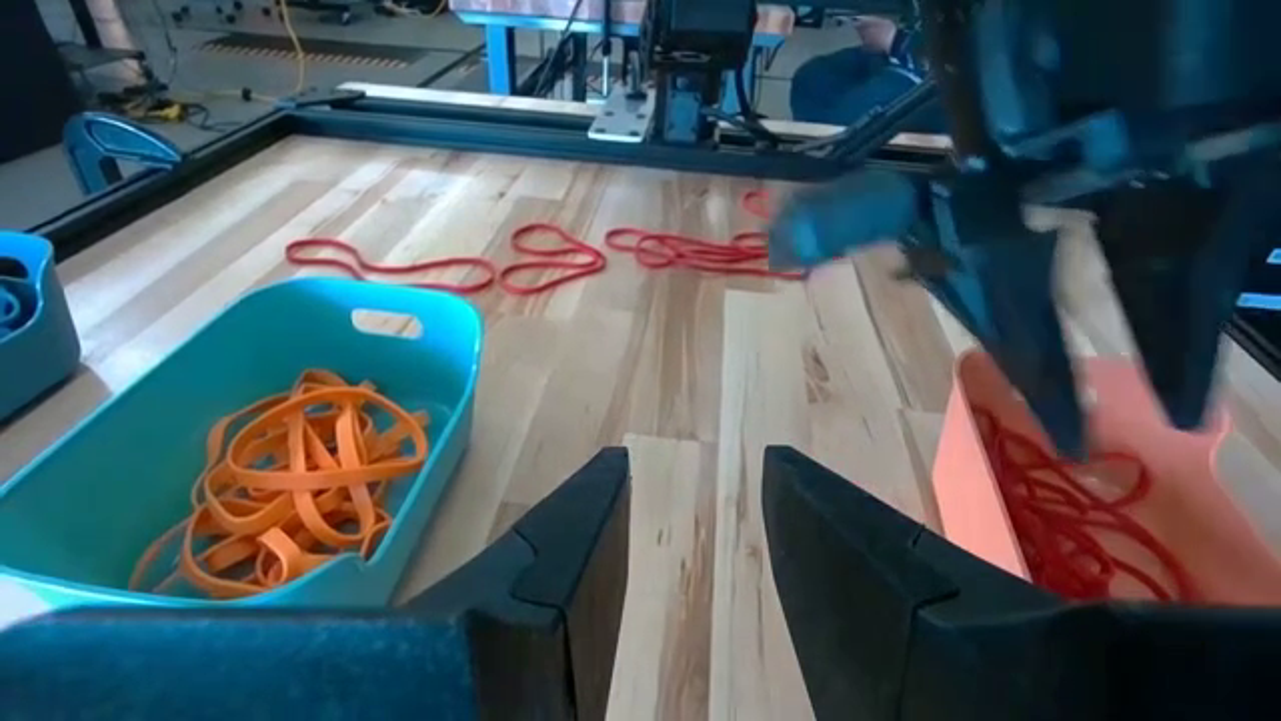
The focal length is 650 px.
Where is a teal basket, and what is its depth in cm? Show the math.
Position in the image: (37, 333)
Edges: (40, 239), (40, 395)
Size in the image = 395 - 239 = 156 px
True size ≈ 7.0 cm
Distance = focal length · true size / size in the image = 650 · 7.0 / 156 = 29.2 cm
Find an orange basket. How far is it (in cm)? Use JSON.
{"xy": [1189, 513], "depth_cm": 24.7}
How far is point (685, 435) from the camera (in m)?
0.30
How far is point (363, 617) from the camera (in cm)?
3.5
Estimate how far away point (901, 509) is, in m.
0.27
